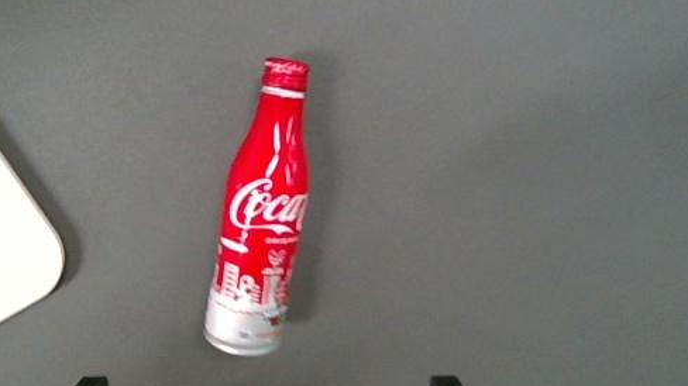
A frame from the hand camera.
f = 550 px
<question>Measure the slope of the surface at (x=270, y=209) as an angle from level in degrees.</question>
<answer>9 degrees</answer>
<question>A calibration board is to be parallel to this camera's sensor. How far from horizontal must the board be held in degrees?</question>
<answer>12 degrees</answer>
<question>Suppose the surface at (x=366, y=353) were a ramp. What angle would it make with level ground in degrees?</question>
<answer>0 degrees</answer>
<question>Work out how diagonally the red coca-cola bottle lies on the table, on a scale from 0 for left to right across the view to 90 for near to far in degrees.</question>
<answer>79 degrees</answer>
